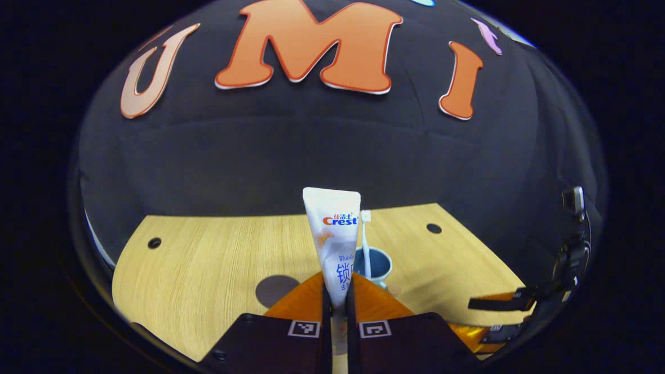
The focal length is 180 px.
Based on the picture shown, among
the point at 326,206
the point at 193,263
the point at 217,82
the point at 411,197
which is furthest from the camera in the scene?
the point at 411,197

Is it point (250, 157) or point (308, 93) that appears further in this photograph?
point (250, 157)

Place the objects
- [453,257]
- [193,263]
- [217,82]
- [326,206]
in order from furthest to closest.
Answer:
1. [453,257]
2. [193,263]
3. [217,82]
4. [326,206]

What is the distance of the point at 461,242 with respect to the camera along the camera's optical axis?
1.698ft

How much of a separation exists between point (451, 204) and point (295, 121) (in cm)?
79.8

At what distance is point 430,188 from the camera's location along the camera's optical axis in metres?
0.64

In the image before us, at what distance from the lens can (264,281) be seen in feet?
1.12

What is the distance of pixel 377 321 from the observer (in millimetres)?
60

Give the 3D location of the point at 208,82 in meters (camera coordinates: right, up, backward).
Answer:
(-0.276, 0.267, -0.262)

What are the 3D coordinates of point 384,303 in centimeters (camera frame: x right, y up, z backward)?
(3.0, -7.6, -8.1)

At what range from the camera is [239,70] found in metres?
0.27

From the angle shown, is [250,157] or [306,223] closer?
[250,157]

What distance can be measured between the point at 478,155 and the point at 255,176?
0.85 m

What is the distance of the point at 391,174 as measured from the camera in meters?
0.55

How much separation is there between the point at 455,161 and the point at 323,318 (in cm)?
71.8

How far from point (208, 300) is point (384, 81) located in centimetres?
69.7

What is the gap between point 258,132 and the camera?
14.82 inches

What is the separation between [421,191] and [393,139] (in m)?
0.29

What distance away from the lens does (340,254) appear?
10.0 centimetres

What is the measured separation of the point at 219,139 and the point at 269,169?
16.0 cm

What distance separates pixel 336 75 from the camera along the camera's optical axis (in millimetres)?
320

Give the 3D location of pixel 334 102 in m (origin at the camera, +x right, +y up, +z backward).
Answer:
(0.003, 0.220, -0.370)

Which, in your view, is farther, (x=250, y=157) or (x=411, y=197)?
(x=411, y=197)
